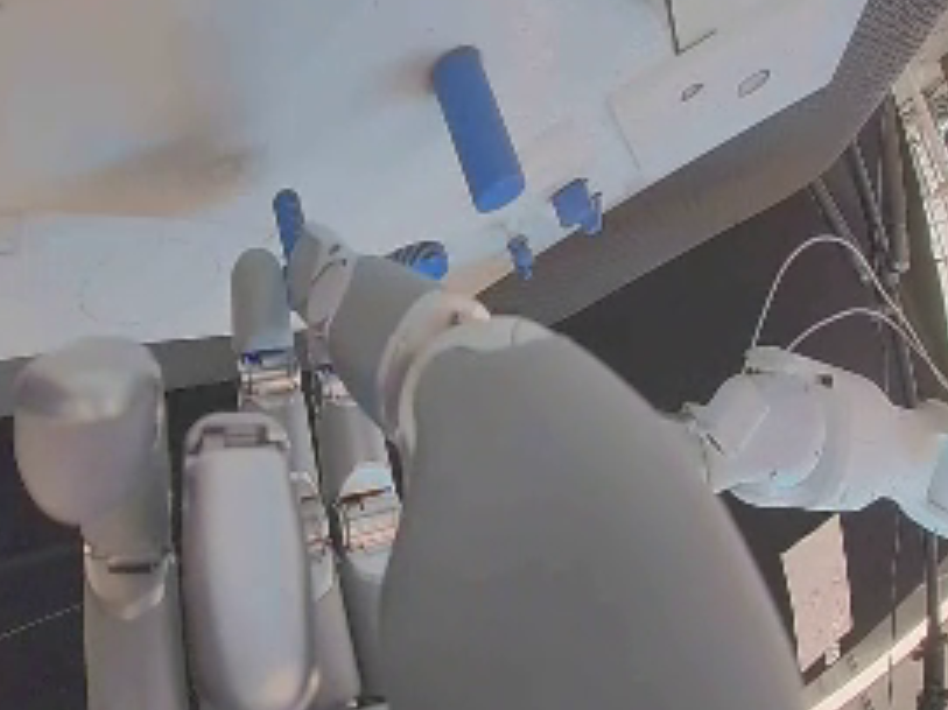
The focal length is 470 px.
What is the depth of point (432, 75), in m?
0.14
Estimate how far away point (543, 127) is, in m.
0.20
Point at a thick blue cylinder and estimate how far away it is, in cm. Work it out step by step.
Location: (480, 141)
Edge pixels: (451, 55), (504, 203)
Size in the image = √((504 − 451)² + (203 − 55)²) = 157 px
Actual size ≈ 4.2 cm
Depth = focal length × actual size ÷ size in the image = 470 × 4.2 ÷ 157 = 12.6 cm
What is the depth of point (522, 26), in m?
0.14
